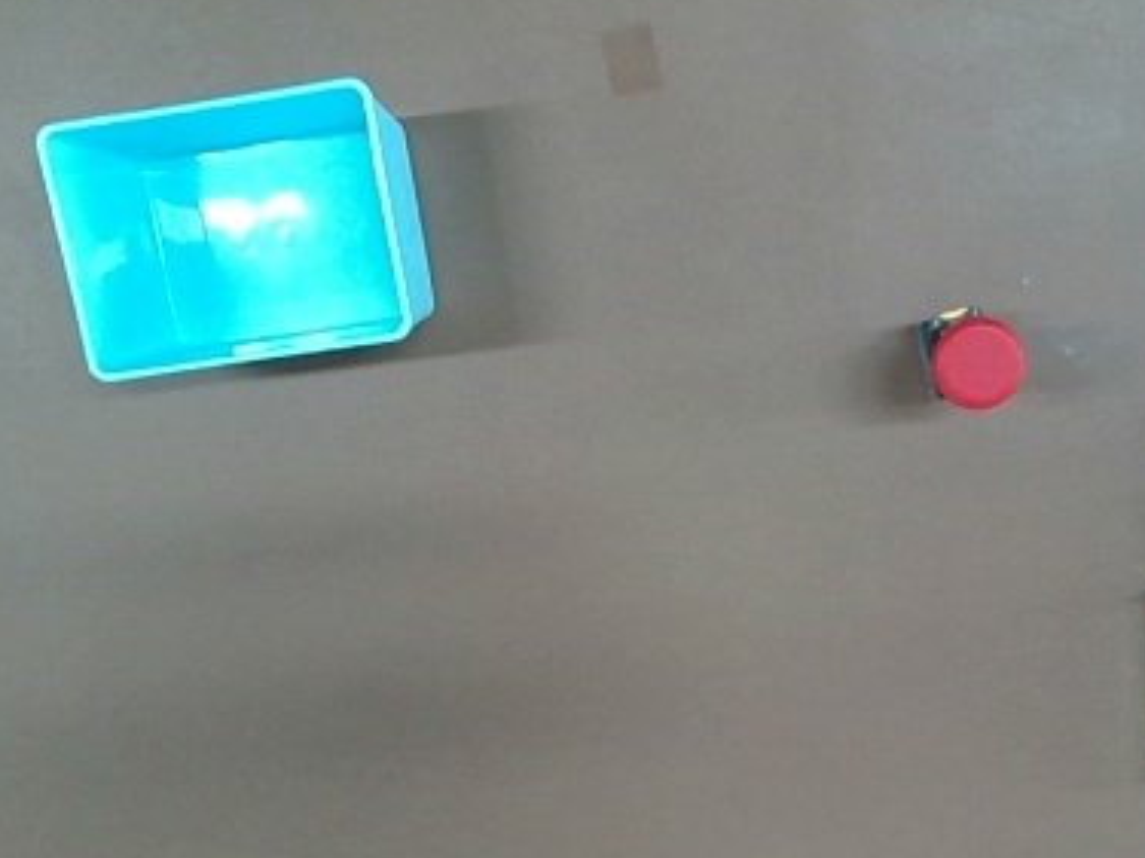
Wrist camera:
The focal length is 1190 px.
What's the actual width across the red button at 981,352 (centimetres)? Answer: 4.0 centimetres
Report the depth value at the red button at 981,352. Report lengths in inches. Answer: 19.7 inches
